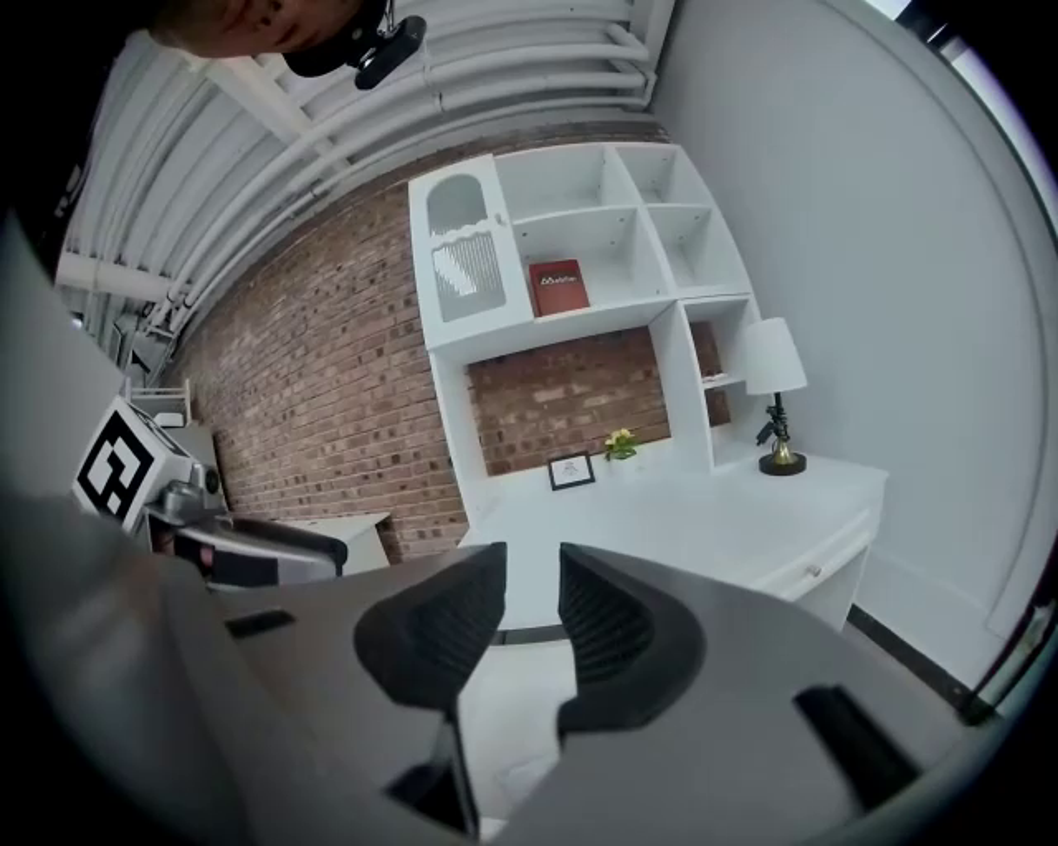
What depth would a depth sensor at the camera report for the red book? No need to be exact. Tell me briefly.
Relative to the camera, the red book sits at a depth of 0.78 m.

